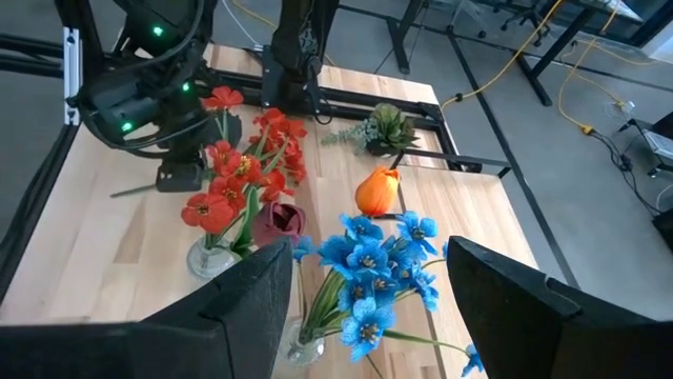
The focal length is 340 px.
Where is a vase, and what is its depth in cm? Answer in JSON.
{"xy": [208, 261], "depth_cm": 40.5}
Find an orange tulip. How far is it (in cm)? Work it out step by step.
Pixel: (376, 190)
Opposite edges: (358, 187), (396, 196)
Size in the image = sqrt((396 - 358)^2 + (196 - 187)^2) = 39 px
Actual size: about 3.3 cm
Depth = focal length * actual size / size in the image = 340 * 3.3 / 39 = 28.8 cm
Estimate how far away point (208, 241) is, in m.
0.383
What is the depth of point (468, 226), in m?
0.497
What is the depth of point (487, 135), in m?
2.453
